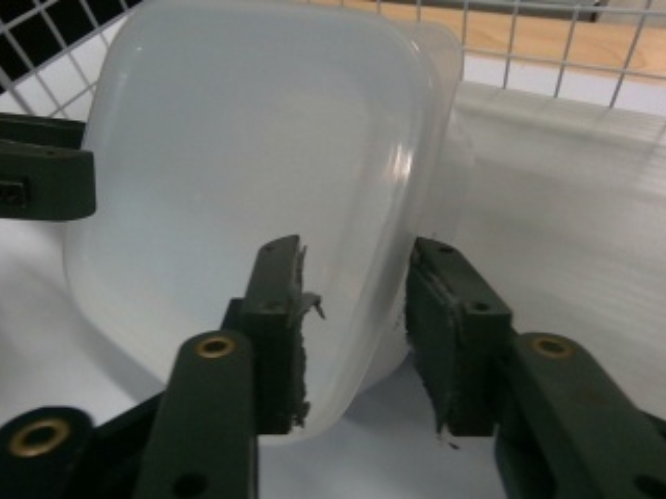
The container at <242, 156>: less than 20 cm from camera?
yes
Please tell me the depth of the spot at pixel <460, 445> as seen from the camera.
Maybe 15.5 cm.
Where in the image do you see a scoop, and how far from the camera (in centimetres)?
I can't see the scoop here.
